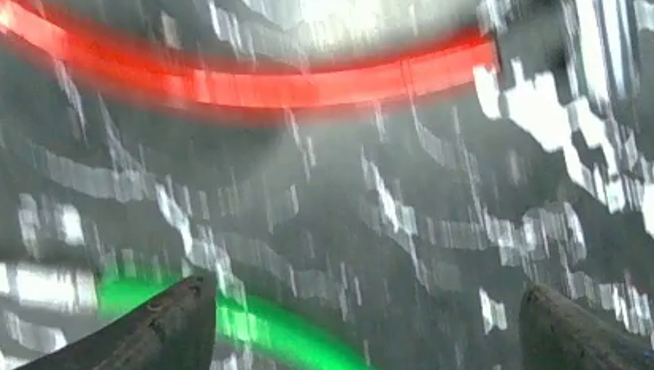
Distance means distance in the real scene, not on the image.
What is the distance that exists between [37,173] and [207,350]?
9.9cm

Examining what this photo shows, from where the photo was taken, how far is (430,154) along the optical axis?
0.808 ft

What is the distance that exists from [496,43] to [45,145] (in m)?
0.143

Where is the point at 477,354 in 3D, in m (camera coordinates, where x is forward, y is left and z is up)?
(0.289, -0.065, -0.073)

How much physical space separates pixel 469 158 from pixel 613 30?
0.065 meters

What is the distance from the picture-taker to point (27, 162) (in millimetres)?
214

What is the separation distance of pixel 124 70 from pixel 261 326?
0.330ft

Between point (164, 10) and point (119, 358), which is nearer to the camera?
point (119, 358)

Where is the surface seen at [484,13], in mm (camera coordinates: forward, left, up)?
(231, -54, 58)

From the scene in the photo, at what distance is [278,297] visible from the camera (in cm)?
25.3

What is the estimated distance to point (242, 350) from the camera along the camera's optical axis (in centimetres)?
25.8

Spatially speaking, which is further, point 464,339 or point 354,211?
point 464,339

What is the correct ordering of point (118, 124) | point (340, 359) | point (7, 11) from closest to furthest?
point (7, 11), point (118, 124), point (340, 359)

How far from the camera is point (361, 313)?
265 mm

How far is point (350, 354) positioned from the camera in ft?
0.889

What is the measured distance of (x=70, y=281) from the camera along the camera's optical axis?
0.226 metres

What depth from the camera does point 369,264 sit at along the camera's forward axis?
0.845 ft
